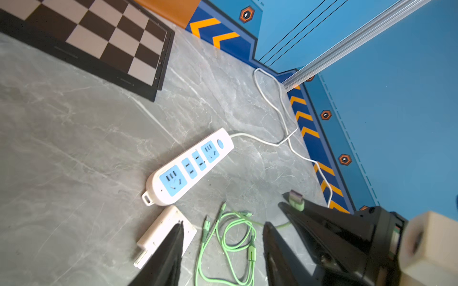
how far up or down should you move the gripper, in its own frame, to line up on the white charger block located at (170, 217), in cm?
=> Down: 9.8 centimeters
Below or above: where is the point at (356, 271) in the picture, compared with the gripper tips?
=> Below
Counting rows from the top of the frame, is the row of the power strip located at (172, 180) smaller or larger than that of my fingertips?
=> Smaller
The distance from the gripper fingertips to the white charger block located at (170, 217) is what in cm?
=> Around 15.1 centimeters
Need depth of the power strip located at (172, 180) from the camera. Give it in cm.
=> Around 23.9 centimeters
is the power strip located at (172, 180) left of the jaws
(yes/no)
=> Yes
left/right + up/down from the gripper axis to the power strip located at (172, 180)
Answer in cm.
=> Left: 7.7 centimeters and down: 6.9 centimeters
